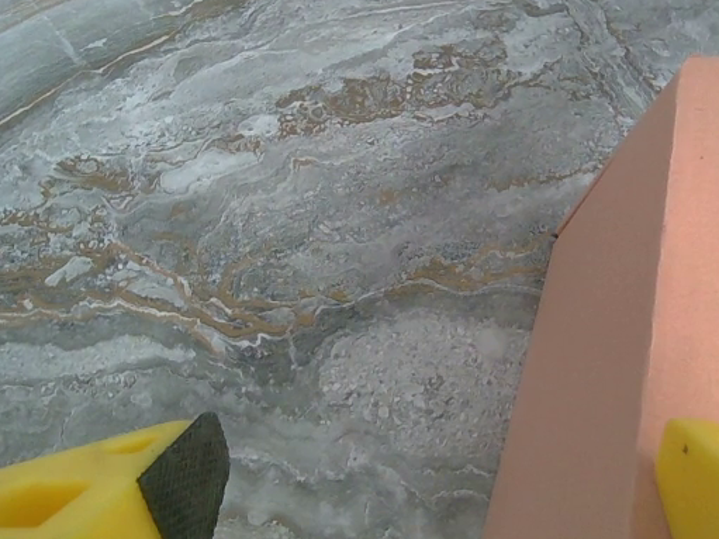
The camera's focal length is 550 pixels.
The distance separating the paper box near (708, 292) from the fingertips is 62 mm.
